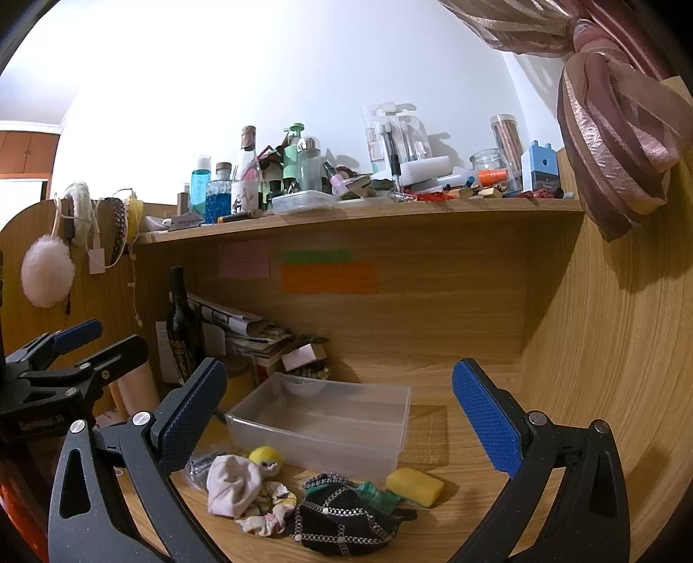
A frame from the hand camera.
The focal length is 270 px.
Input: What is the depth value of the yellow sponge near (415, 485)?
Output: 241mm
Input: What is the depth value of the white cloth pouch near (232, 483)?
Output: 223mm
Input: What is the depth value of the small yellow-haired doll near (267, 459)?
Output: 290mm
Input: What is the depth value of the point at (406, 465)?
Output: 316mm
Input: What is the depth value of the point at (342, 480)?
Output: 272mm
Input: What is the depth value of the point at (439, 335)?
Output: 514mm
